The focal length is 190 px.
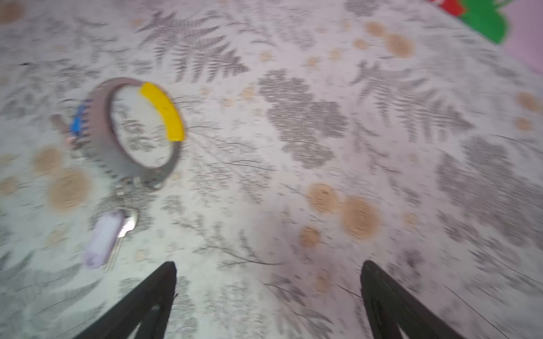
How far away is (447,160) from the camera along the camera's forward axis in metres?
0.22

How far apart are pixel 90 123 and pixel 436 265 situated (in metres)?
0.38

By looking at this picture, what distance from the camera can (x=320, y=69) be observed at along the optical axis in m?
0.25

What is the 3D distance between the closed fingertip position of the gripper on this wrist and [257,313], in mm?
98

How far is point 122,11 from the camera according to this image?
0.26 meters

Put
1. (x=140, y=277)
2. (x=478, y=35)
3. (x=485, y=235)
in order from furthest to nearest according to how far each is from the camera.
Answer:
(x=478, y=35) > (x=485, y=235) > (x=140, y=277)

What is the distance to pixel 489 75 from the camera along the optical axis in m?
0.26

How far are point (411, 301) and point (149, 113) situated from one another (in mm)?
258

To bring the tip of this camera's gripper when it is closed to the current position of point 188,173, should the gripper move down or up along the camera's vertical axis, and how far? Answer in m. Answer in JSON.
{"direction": "up", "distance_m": 0.043}

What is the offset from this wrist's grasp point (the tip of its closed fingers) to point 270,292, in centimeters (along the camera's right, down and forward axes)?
(0.3, 5.5, 7.4)

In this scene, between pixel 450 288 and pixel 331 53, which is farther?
pixel 331 53

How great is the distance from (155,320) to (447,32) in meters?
0.45

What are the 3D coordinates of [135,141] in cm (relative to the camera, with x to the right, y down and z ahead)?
(-14.3, -2.4, 20.5)

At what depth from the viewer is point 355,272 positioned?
0.580 feet

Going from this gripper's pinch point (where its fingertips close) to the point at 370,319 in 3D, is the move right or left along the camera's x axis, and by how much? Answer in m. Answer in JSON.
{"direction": "right", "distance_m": 0.047}

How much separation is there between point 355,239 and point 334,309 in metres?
0.06

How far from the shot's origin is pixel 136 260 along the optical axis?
6.72 inches

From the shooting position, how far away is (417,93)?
245 mm

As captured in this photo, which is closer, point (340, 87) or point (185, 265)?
point (185, 265)

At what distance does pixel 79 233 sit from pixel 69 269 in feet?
0.09

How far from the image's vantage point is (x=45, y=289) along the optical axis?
0.16m

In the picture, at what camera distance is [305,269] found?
0.17 meters

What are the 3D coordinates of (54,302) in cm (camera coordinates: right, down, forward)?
(-17.8, 10.8, 15.9)

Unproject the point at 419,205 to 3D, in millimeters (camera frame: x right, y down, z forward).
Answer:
(159, 39, 199)

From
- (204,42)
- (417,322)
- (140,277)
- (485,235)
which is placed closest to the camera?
(417,322)

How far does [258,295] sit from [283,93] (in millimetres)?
203
